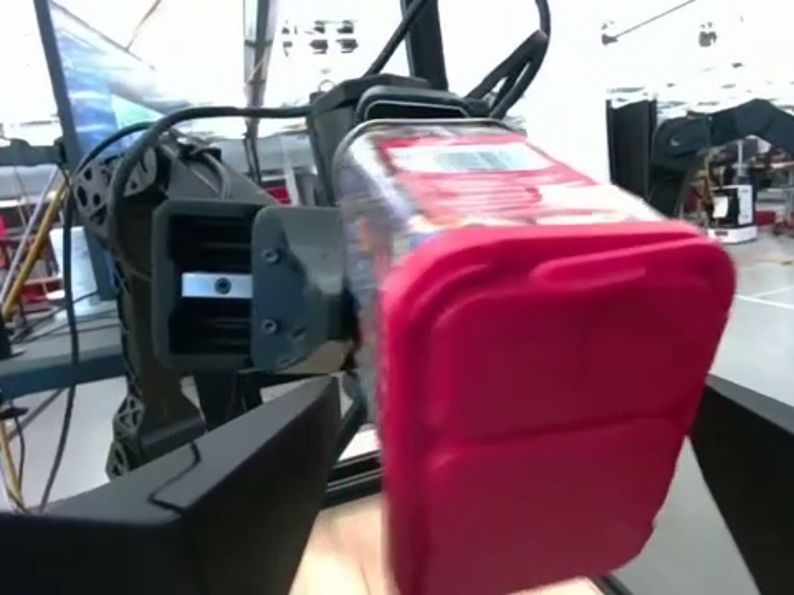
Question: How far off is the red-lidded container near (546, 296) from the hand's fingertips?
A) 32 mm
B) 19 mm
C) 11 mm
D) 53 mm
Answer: D

